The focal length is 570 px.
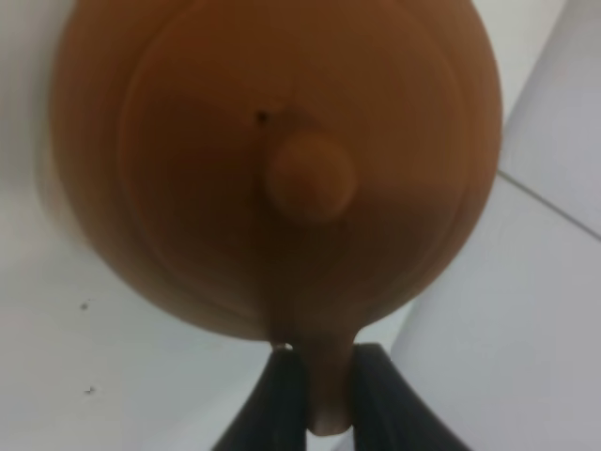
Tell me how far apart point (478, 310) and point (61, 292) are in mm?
437

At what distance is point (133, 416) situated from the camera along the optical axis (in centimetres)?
32.3

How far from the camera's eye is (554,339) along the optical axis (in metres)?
0.509

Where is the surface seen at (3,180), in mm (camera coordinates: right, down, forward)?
(-94, -14, 181)

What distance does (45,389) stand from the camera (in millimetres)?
256

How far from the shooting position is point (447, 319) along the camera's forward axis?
0.601m

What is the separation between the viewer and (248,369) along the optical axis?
0.390m

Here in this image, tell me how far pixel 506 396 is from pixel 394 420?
532 millimetres

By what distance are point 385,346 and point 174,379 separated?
0.314m

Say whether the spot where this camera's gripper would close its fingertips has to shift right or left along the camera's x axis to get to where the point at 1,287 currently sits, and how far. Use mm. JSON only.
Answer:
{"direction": "left", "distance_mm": 110}

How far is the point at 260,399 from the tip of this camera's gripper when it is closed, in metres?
0.029

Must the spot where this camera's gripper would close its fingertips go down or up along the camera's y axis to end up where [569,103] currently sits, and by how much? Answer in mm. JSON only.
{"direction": "up", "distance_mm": 125}

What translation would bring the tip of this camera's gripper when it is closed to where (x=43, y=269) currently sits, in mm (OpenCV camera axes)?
(-98, -14, 93)

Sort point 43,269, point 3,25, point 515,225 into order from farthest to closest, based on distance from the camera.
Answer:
point 515,225
point 43,269
point 3,25

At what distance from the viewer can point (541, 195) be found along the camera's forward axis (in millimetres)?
488

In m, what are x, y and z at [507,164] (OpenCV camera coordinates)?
(0.178, -0.054, 0.500)

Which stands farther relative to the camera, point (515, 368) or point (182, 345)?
point (515, 368)

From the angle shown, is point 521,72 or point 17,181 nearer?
point 17,181

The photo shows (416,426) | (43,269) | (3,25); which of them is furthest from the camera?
(43,269)

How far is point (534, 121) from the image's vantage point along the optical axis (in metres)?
0.471

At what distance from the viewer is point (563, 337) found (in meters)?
0.502

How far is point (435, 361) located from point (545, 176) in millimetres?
247

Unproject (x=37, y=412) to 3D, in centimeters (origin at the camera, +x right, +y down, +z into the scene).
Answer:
(-12.0, 8.4, 26.1)

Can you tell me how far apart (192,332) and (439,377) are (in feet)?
1.296

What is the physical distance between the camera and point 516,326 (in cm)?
53.7

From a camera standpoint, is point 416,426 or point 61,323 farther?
point 61,323
